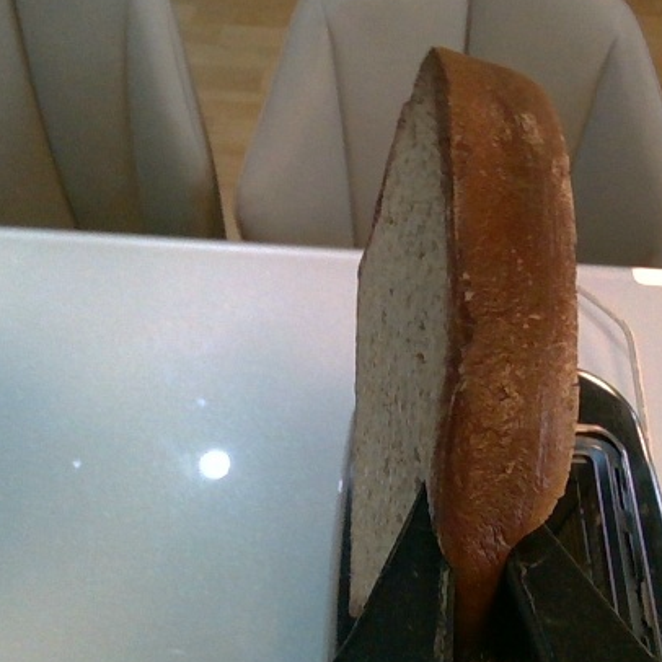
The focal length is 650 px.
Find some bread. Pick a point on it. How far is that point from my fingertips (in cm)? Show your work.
Where the fingertips would meet: at (464, 496), depth ≈ 10.0 cm
Bread: at (467, 304), depth ≈ 8.0 cm
Ahead = object depth − fingertip depth = 8.0 − 10.0 = -2.0 cm
Right of the fingertips ≈ -0.1 cm
Down from the fingertips ≈ -2.8 cm
Total distance = √(ahead² + right² + down²) = √((-2.0)² + (-0.1)² + (-2.8)²) = 3.4 cm
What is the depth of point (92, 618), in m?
0.442
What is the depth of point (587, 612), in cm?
7.0
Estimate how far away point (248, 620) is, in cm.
44.7
